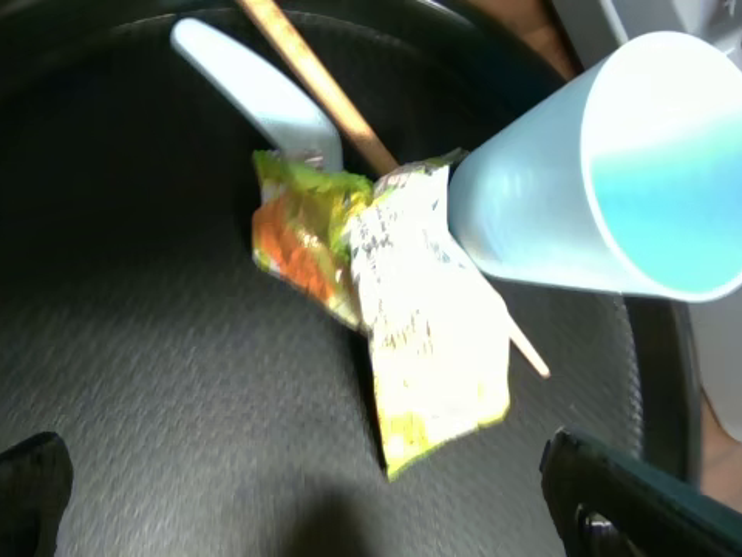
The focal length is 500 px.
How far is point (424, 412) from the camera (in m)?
0.180
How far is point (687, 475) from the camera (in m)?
0.224
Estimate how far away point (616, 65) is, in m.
0.140
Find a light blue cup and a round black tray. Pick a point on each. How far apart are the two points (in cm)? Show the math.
Light blue cup: pixel (616, 195), depth ≈ 19.2 cm
Round black tray: pixel (45, 299), depth ≈ 16.3 cm
Gap in the image plane ≈ 20.8 cm
Depth gap = 19.2 - 16.3 = 2.9 cm
Distance = √(gap in the image plane² + depth gap²) = √(20.8² + 2.9²) = 21.0 cm
